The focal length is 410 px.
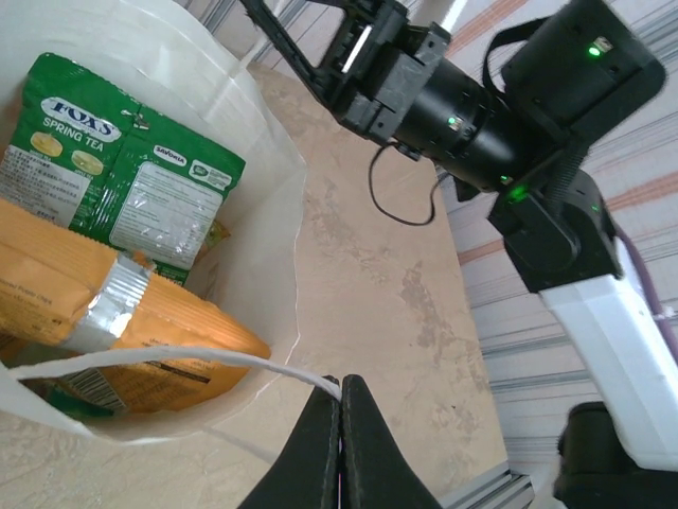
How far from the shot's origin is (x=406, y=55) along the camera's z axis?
201 millimetres

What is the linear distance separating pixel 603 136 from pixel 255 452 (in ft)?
1.418

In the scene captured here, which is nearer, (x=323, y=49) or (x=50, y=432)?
(x=50, y=432)

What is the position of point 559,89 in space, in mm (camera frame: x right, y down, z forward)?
(124, -89, 225)

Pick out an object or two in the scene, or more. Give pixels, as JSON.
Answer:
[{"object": "orange packet", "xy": [106, 318]}]

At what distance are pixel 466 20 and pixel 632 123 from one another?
0.390 m

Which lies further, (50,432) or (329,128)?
(329,128)

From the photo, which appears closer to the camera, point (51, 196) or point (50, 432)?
point (51, 196)

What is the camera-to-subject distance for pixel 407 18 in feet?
0.677

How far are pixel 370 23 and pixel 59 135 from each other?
0.639 ft

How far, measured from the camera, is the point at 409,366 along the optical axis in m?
0.684

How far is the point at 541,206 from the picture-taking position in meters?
0.252

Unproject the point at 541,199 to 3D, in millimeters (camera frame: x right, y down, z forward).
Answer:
(127, -32, 251)

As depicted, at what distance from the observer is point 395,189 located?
2.751 ft

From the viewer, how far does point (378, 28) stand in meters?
0.199

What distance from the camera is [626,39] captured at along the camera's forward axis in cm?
20.7

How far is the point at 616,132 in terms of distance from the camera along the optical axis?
78.8 cm

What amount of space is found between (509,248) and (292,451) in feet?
0.868
